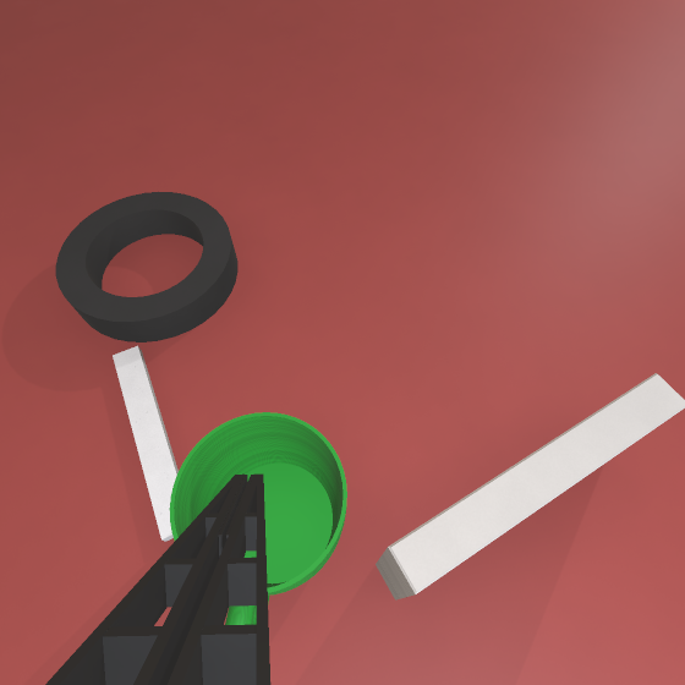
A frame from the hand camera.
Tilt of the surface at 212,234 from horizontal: 0°
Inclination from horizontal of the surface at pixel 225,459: 85°
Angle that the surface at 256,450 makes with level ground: 83°
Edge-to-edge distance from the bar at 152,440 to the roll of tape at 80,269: 0.6 cm
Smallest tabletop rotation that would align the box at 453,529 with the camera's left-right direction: 30°
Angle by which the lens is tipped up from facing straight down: 31°
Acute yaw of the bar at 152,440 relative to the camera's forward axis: 27°
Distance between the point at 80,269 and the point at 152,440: 12.6 cm
